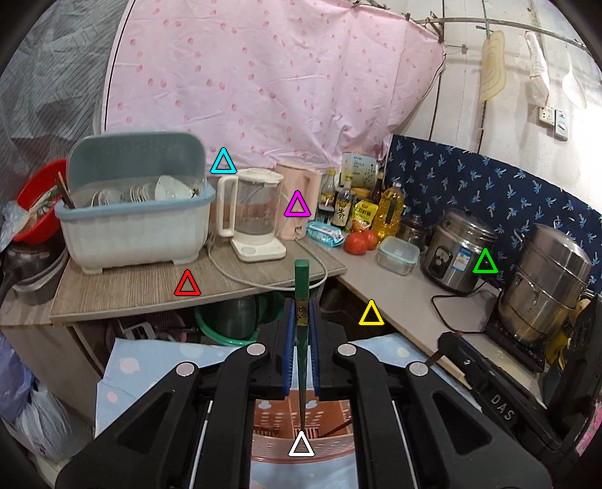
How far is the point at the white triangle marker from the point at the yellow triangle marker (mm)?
~610 mm
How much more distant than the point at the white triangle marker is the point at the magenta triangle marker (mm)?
~546 mm
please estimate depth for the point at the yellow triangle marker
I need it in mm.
~736 mm
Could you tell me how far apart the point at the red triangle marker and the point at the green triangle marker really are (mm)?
~894 mm
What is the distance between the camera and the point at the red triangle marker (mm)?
~477 mm
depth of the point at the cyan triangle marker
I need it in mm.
~706 mm
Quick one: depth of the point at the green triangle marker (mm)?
~606 mm
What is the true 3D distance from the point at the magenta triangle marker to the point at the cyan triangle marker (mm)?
~287 mm
